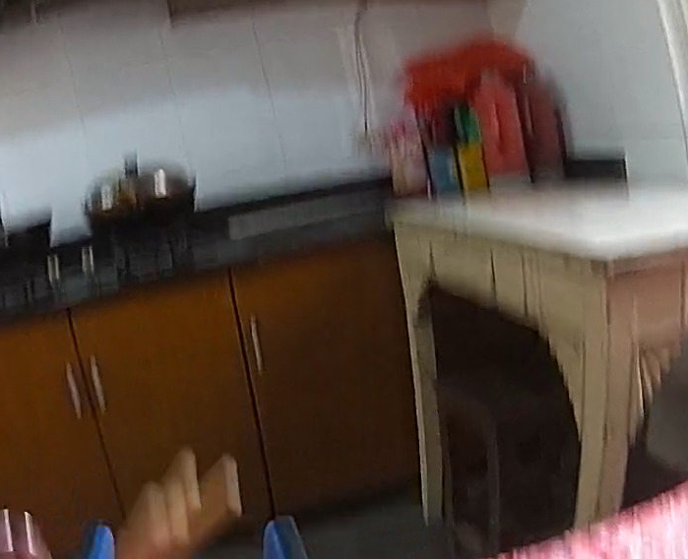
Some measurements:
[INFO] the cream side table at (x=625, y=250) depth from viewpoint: 0.7 m
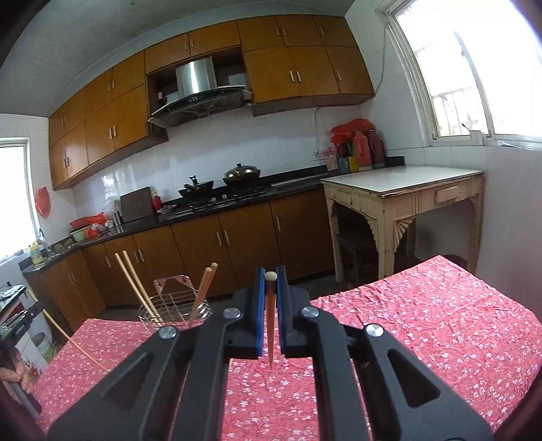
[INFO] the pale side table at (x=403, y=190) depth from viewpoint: 0.6 m
